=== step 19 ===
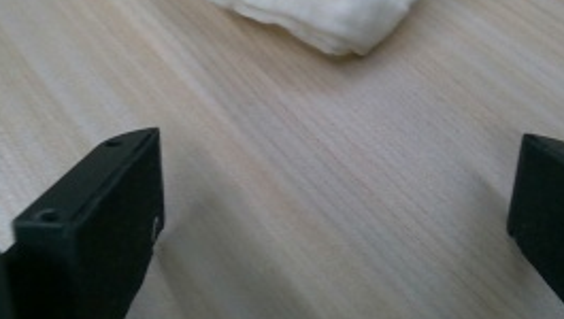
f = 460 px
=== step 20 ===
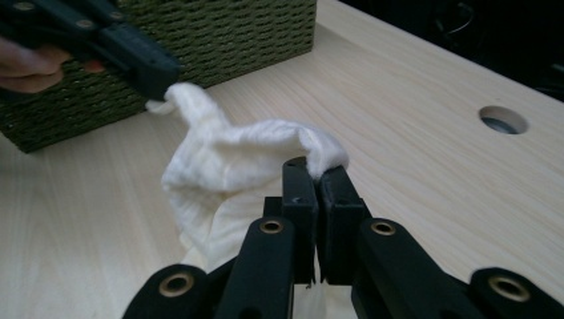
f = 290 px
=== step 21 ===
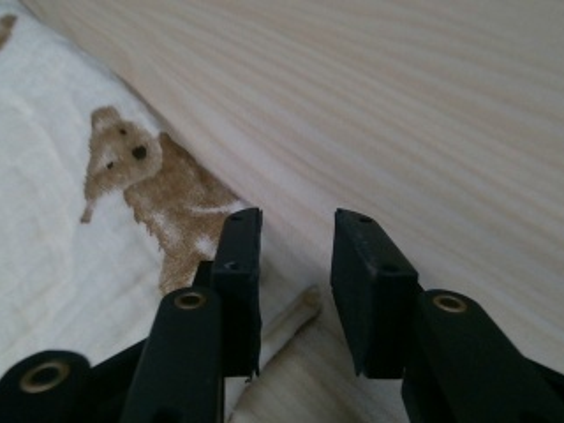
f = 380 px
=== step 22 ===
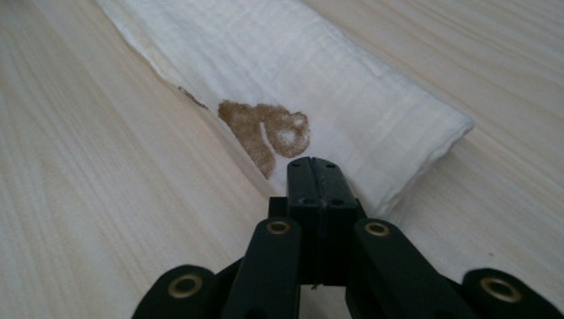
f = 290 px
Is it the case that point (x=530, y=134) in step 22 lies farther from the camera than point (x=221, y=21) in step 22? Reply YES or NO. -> NO
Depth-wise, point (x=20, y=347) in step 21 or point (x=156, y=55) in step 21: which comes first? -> The closer one is point (x=20, y=347) in step 21.
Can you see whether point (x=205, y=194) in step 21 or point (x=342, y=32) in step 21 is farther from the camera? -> That's point (x=342, y=32) in step 21.
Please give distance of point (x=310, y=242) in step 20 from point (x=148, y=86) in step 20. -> 0.126 m
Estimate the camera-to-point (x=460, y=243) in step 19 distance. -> Roughly 0.104 m from the viewpoint.
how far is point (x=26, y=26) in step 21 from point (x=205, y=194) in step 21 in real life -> Somewhere around 0.144 m.
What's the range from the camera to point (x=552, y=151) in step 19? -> Around 0.077 m.
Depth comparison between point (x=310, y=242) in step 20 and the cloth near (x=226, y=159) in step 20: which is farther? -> Farther: the cloth near (x=226, y=159) in step 20
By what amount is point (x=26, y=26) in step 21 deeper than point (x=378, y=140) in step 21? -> The gap is 0.040 m.
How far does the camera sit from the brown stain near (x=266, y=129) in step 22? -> Approximately 0.118 m.
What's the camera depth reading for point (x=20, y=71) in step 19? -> Maybe 0.125 m.
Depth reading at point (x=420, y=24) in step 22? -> It's roughly 0.156 m from the lens.
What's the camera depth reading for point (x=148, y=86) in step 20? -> Close to 0.153 m.
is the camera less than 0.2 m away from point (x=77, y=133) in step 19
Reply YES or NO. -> YES
